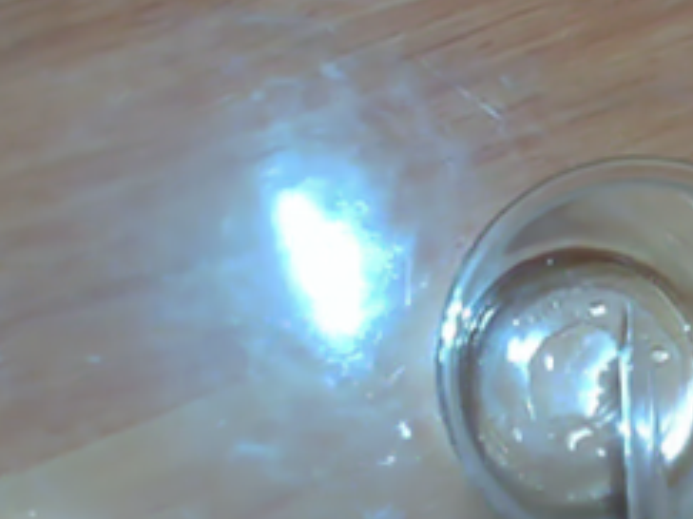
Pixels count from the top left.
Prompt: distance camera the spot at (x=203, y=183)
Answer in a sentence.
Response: I'd estimate 35.1cm.

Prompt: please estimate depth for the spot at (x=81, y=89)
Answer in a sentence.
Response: Its depth is about 35.5cm.

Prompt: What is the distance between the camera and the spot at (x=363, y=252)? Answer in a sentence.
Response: The depth is 34.7cm.

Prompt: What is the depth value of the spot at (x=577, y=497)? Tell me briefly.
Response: 33.4cm or so.

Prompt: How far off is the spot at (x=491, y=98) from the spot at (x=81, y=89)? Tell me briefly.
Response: Best guess: 11.1cm.

